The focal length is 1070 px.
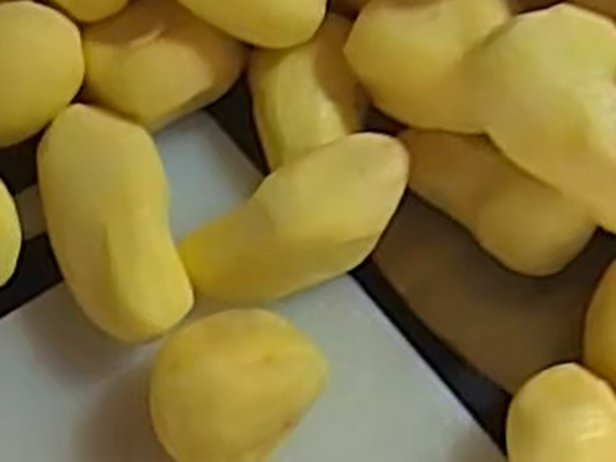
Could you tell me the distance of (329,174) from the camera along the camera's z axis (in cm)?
40.3

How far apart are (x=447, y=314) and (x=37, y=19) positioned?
0.695 ft

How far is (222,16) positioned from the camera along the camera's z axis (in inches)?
16.88

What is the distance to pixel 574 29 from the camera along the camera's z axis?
398mm

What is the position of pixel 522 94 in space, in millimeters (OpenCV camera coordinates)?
(76, -48, 395)

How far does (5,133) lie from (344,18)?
15.0cm

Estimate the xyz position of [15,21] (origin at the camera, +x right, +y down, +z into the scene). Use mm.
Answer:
(-114, -82, 414)

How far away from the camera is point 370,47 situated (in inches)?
17.07

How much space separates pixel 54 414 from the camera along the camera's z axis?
1.313 feet

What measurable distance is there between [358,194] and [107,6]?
13.0cm

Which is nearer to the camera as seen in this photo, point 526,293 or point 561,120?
point 561,120

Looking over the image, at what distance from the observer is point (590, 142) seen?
1.256 feet

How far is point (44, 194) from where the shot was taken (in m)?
0.432

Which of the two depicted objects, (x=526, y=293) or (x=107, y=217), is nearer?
(x=107, y=217)

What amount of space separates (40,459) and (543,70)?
23.1cm

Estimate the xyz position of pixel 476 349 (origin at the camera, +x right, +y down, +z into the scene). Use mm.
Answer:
(72, 51, 466)

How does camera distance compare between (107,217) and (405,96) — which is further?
(405,96)

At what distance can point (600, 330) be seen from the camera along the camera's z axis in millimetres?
410

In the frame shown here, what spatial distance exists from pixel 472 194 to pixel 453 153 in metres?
0.018

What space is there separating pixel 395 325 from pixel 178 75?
132 mm

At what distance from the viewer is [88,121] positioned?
432 mm
